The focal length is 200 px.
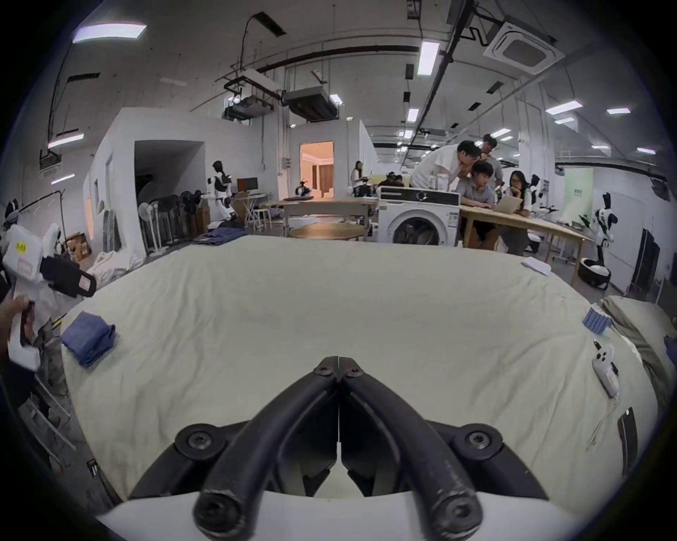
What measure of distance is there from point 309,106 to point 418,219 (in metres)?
5.071

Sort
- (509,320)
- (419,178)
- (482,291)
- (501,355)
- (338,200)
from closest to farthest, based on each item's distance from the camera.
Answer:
(501,355) → (509,320) → (482,291) → (338,200) → (419,178)

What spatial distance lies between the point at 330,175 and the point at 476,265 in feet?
21.294

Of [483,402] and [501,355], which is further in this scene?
[501,355]

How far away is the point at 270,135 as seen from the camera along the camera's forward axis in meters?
5.005

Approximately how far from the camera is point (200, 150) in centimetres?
357.7

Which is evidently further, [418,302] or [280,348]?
[418,302]

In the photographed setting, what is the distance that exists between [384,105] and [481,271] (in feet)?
28.590

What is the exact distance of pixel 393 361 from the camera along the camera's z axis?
290 millimetres

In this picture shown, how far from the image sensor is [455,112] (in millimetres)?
5641

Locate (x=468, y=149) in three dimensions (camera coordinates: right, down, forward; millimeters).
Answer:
(1240, -1159, 1415)

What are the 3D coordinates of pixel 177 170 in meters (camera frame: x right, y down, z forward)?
(-4.475, -2.789, 3.907)

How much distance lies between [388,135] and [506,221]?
303.28 inches

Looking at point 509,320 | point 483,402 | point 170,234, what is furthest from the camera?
point 170,234

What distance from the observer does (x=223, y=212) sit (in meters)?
3.331

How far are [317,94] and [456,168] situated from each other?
169.69 inches

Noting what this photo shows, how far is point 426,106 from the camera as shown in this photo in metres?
4.408

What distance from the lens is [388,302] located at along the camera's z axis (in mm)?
456

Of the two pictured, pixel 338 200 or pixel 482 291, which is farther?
pixel 338 200

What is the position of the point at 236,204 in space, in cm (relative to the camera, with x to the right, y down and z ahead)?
(-242.6, -157.7, 421.3)

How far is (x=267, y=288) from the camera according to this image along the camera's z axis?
51.4 cm

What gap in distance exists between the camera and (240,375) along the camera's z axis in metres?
0.259

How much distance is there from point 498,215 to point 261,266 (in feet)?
5.128
